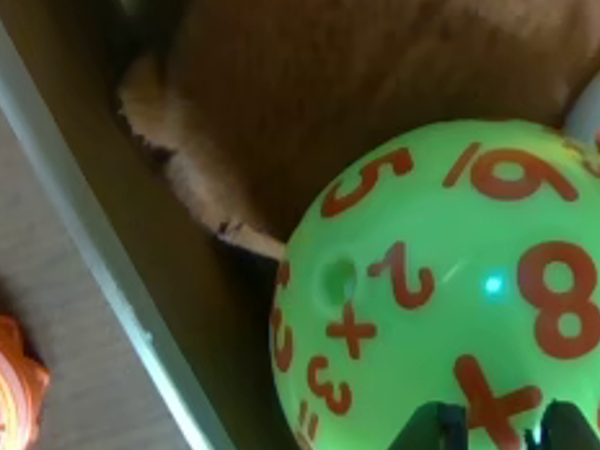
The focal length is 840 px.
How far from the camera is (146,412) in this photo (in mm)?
246

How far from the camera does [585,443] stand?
0.080m

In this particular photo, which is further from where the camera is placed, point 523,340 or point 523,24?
point 523,24

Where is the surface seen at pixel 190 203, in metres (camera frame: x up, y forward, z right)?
(0.005, 0.169, -0.020)

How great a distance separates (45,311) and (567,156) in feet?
0.542

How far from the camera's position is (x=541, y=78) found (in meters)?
0.148

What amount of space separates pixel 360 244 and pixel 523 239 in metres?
0.022

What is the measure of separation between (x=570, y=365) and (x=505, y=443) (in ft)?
0.040

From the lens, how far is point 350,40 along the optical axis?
14.8 centimetres

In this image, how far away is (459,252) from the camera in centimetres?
10.8

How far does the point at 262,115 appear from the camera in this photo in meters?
0.156

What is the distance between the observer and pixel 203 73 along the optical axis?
15.8cm

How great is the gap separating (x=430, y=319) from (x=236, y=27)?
0.237ft

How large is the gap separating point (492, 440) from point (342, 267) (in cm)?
3.1

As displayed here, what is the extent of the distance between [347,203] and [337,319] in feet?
0.055

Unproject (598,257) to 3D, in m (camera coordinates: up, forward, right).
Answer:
(-0.005, 0.106, 0.039)

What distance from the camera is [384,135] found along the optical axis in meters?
0.149

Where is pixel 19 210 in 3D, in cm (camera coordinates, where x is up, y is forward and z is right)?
(0.4, 23.7, -7.0)

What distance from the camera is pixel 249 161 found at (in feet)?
0.521
